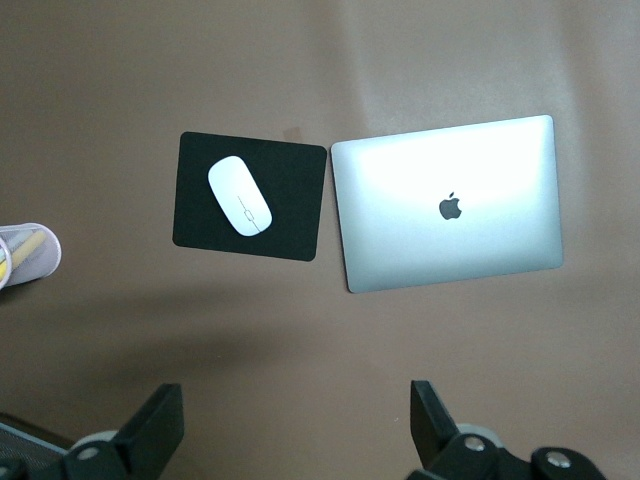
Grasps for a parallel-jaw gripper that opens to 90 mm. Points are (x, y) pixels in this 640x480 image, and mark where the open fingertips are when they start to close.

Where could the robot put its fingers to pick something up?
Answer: [[218, 210], [265, 184]]

